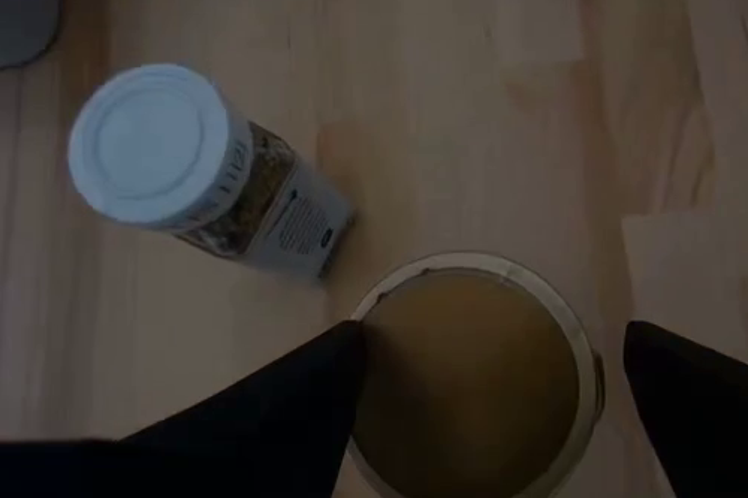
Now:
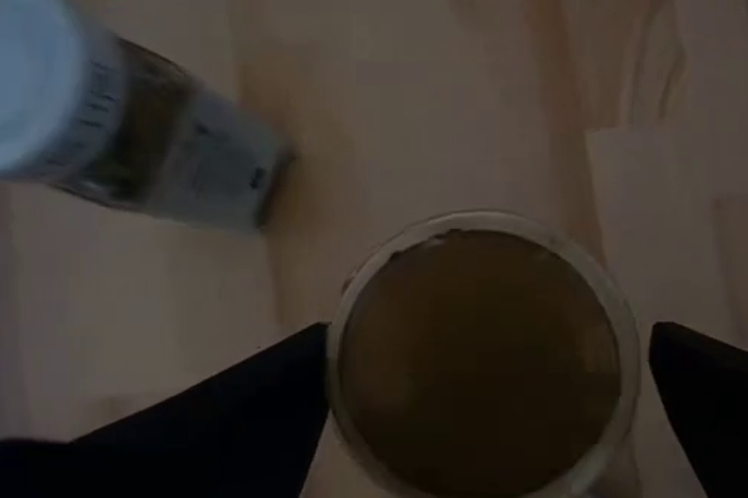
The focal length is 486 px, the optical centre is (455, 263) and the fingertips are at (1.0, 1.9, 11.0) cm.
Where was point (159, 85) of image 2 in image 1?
[269, 157]
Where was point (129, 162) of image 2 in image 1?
[238, 219]
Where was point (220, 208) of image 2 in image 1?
[295, 261]
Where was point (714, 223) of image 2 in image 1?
[740, 302]
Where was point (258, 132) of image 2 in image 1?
[332, 197]
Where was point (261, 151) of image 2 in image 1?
[332, 214]
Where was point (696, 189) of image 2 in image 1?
[724, 271]
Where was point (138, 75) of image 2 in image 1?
[257, 149]
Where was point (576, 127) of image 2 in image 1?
[614, 211]
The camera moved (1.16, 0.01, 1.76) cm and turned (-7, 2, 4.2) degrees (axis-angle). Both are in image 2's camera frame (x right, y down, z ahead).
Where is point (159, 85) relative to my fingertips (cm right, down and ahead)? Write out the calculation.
In image 1: (269, 157)
Lens distortion: small
Corrected for the turn = (269, 157) rotated by (7, -2, -4.2) degrees = (233, 106)
Parallax in x = 233 - 159 = 74 px
Pixels from centre = 233 - 455 = -222 px
Depth = (focal length * move right - pixels from centre * move ahead) / parallax = (486 * 1.16 - (-222) * 1.76) / 74 = (563.76 - (-390.72)) / 74 = 954.48 / 74 = 12.9 cm
Right of the camera ~ -8.0 cm
Down from the camera ~ -4.8 cm
Offset = (right, down, depth) - fingertips = (-8.0, -4.8, 12.9) - (1.0, 1.9, 11.0) = (-9.0, -6.7, 1.9) cm
Between the fingers? no
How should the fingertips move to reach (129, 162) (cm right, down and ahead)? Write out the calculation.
In image 1: (238, 219)
Lens distortion: small
Corrected for the turn = (238, 219) rotated by (7, -2, -4.2) degrees = (208, 174)
Parallax in x = 208 - 129 = 79 px
Pixels from centre = 208 - 455 = -247 px
Depth = (focal length * move right - pixels from centre * move ahead) / parallax = (486 * 1.16 - (-247) * 1.76) / 79 = (563.76 - (-434.72)) / 79 = 998.48 / 79 = 12.6 cm
Right of the camera ~ -8.6 cm
Down from the camera ~ -2.7 cm
Offset = (right, down, depth) - fingertips = (-8.6, -2.7, 12.6) - (1.0, 1.9, 11.0) = (-9.6, -4.6, 1.6) cm
Between the fingers? no
